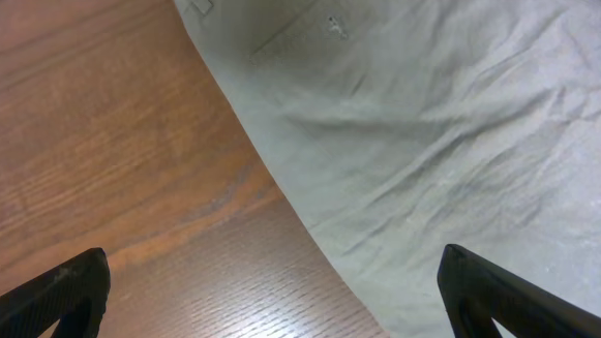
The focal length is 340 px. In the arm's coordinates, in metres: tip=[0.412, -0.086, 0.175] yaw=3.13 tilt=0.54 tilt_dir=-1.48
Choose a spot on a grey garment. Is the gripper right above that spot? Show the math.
Grey garment: at (411, 75)
Where the gripper would land: (285, 217)
Error right in the picture ≈ 0.095 m
Error up in the picture ≈ 0.108 m
Picture right, in the arm's axes = (cos(yaw), sin(yaw)) = (cos(3.13), sin(3.13)) = (-1.000, 0.012)
Picture up, in the arm's axes = (-sin(yaw), cos(yaw)) = (-0.012, -1.000)
Move = error right × picture right + error up × picture up = 0.095 × (-1.000, 0.012) + 0.108 × (-0.012, -1.000) = (-0.096, -0.107) m
New position = tip + move = (0.412, -0.086) + (-0.096, -0.107) = (0.316, -0.193) m
Distance to move = √((-0.096)² + (-0.107)²) = 0.144 m
Lined up (within 0.02 m)? 0.144 ≥ 0.02, so no
